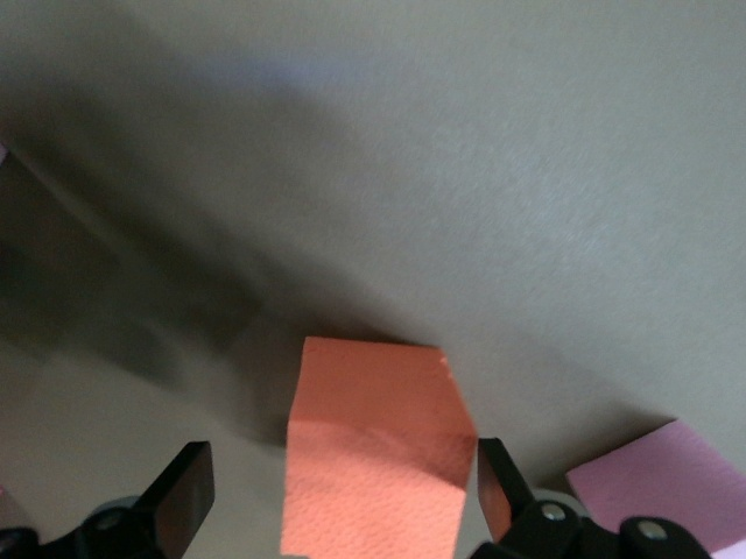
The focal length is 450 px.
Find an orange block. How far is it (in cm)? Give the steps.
Position in the image: (381, 436)
Edge pixels: (288, 445), (471, 461)
Size in pixels = sqrt((471 - 288)^2 + (461 - 445)^2) = 184 px
Real size ≈ 5.7 cm
Distance = focal length * real size / size in pixels = 450 * 5.7 / 184 = 13.9 cm
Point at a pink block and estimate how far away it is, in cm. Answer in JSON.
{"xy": [667, 474], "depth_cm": 19.3}
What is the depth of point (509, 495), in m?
0.114
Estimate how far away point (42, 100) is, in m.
0.164
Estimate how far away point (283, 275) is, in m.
0.186
